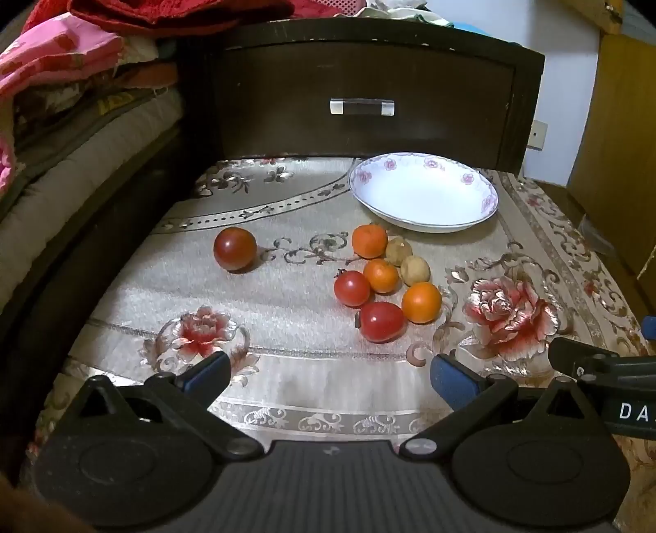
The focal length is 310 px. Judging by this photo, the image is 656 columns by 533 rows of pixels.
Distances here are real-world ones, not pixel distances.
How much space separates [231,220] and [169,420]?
30.9 cm

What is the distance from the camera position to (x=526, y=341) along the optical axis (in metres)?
0.214

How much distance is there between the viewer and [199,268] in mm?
287

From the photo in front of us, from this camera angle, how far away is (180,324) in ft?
0.778

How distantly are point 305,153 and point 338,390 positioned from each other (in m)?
0.370

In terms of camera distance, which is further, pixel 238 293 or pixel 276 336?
pixel 238 293

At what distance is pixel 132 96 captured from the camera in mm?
279

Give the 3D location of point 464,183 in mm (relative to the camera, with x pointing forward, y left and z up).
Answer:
(364, -179, 134)

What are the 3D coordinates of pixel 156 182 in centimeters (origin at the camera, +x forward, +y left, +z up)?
(35.4, 23.9, 14.0)

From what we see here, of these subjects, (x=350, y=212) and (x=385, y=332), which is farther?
(x=350, y=212)

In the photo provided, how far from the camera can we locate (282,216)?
1.149ft

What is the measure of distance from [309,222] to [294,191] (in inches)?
3.01

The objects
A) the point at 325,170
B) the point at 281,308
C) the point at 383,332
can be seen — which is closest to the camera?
the point at 383,332

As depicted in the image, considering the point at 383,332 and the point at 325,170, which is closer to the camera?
the point at 383,332

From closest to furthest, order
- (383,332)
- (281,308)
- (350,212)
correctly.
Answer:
(383,332)
(281,308)
(350,212)

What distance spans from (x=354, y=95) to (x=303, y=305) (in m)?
0.311

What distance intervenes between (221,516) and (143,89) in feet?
1.517

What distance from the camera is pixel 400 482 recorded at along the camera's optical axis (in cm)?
4.8

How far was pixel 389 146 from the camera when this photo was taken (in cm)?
42.4

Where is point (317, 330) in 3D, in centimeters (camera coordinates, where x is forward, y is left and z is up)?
(23.6, 1.0, -3.6)

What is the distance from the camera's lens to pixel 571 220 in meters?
0.751

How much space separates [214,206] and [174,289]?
0.148 metres

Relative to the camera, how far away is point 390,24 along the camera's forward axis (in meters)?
0.284
